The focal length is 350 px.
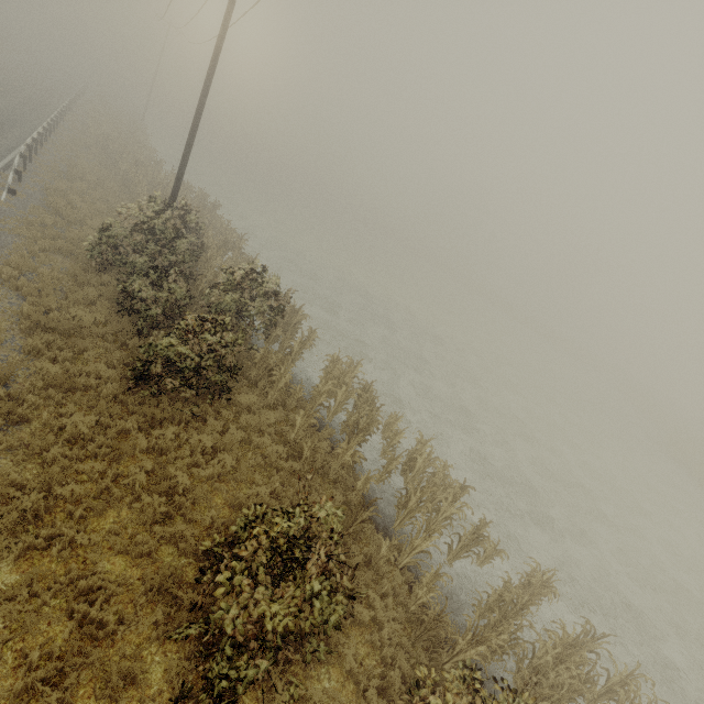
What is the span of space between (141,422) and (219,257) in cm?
1091

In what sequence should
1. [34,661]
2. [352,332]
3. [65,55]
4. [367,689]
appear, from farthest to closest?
1. [65,55]
2. [352,332]
3. [367,689]
4. [34,661]

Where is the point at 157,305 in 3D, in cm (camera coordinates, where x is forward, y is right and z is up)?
(1221, -674, 162)

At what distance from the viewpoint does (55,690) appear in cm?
472

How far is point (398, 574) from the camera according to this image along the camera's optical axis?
28.2ft

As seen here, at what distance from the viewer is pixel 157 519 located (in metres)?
7.27

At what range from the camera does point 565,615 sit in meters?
10.8

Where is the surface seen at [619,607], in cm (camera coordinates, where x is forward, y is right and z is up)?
(1233, 938, -896)

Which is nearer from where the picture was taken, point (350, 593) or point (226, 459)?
point (350, 593)

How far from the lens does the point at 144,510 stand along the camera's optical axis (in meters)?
7.23

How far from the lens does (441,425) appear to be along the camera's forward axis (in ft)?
56.9

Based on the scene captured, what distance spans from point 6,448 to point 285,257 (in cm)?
2379

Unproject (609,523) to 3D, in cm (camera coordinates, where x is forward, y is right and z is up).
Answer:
(1714, 1256, -833)

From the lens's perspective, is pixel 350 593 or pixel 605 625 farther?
pixel 605 625

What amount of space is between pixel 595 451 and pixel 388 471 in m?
21.6

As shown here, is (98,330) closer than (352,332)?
Yes

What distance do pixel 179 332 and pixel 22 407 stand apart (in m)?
3.60

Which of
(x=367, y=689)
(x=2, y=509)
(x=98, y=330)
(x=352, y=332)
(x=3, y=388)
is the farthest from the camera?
(x=352, y=332)

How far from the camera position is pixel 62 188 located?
695 inches
